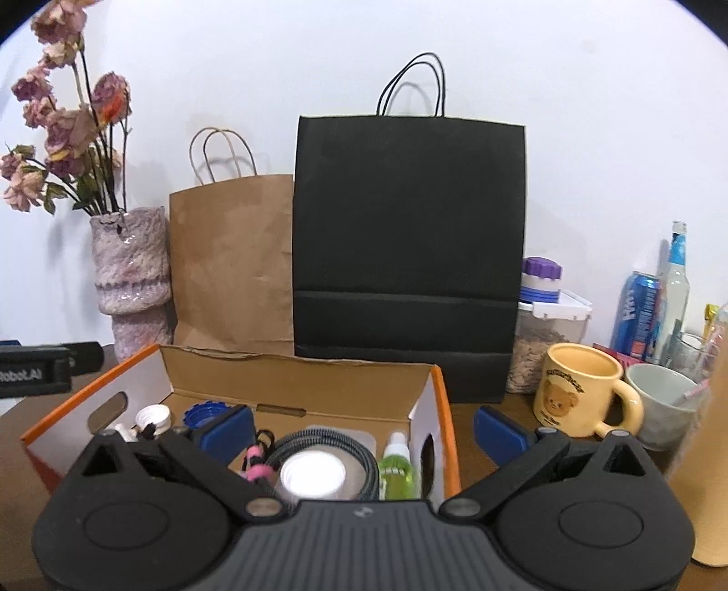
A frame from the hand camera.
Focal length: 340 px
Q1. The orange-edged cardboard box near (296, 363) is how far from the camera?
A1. 34.8 centimeters

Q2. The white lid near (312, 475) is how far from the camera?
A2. 20.3 centimeters

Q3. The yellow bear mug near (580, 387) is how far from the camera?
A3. 29.5 centimeters

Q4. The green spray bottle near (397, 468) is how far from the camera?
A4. 24.2 centimeters

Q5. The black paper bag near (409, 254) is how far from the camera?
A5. 35.2 centimeters

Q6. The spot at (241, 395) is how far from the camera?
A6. 37.1 centimeters

